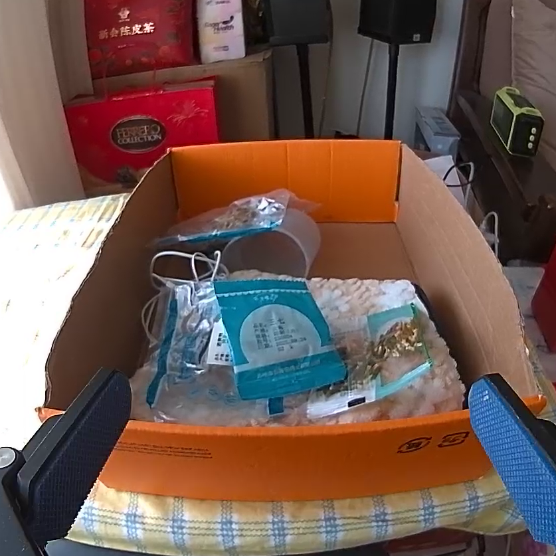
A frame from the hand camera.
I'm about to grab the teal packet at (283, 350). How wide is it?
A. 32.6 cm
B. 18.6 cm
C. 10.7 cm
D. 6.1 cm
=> D
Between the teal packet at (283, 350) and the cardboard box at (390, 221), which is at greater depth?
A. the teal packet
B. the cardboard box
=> B
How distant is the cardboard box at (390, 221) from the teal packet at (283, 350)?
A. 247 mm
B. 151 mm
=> A
